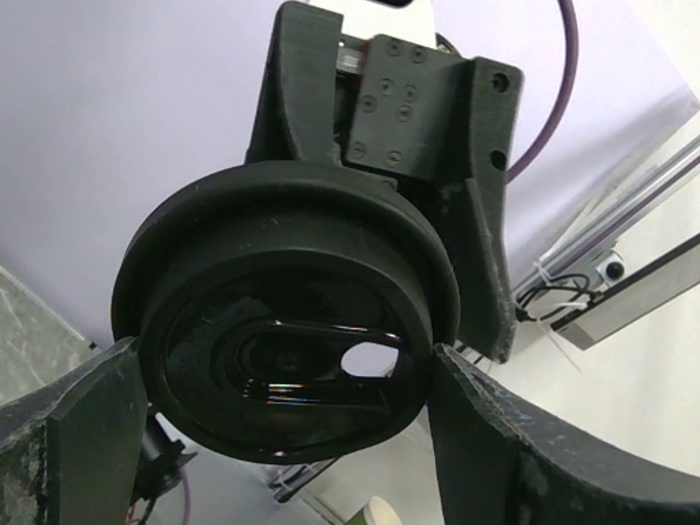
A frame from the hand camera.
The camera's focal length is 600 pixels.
Estimate depth: the single black lid at (283, 390). (Unit: cm) Answer: approx. 14.2 centimetres
Pixel (35, 265) — depth, in cm? Answer: approx. 87.0 centimetres
How far off is pixel (498, 447) from whoever took this picture, in cm? Answer: approx. 8.7 centimetres
Determine whether pixel (248, 276) is located at a distance greater than 30 centimetres from the camera. Answer: no
From this vantage point, how far off is pixel (524, 193), in cm? Answer: approx. 86.2 centimetres
Say how far the single black lid at (283, 390) is from pixel (226, 70). (Unit: cm) Answer: approx. 73.0 centimetres
